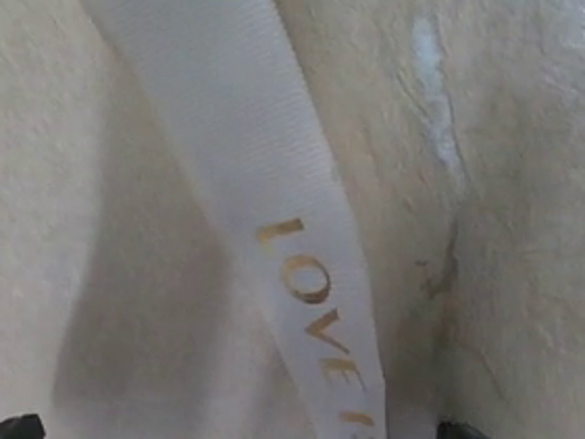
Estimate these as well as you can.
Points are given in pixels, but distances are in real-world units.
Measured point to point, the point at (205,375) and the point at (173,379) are 0.006 meters apart.
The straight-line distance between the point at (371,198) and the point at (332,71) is 0.021 meters.
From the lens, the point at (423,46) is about 0.127 meters away.
